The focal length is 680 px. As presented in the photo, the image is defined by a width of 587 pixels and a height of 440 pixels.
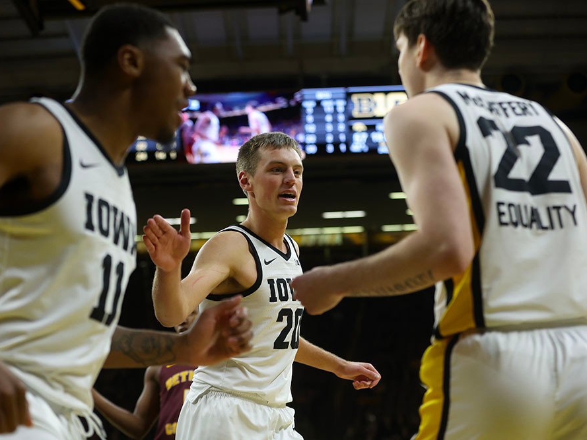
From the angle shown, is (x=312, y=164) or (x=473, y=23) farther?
(x=312, y=164)

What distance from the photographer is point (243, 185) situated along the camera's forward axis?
4.48 meters

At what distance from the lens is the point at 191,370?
202 inches

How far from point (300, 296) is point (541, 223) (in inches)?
34.5

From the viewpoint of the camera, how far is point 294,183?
427 cm

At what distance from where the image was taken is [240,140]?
36.1 feet

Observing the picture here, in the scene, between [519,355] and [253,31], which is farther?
[253,31]

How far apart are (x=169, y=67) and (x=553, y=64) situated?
38.3ft

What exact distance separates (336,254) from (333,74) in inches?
216

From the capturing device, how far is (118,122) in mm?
2313

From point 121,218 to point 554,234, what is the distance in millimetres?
1496

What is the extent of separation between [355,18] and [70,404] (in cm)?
1002

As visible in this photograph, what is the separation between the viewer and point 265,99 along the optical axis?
1114 cm

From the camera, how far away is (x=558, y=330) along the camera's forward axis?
233cm

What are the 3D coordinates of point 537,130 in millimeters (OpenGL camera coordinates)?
(901, 331, -2533)

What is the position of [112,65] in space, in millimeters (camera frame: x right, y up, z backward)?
(-608, 519, -2280)

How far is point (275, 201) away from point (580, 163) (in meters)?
1.97

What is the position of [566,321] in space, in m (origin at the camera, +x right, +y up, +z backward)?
(0.93, -0.35, -2.35)

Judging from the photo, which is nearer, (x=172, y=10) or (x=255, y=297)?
(x=255, y=297)

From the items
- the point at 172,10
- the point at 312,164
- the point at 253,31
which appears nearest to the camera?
the point at 172,10

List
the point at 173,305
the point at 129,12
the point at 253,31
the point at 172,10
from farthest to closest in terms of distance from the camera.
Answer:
the point at 253,31, the point at 172,10, the point at 173,305, the point at 129,12

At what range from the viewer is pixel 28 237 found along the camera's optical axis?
79.0 inches

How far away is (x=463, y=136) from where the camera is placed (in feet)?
7.73
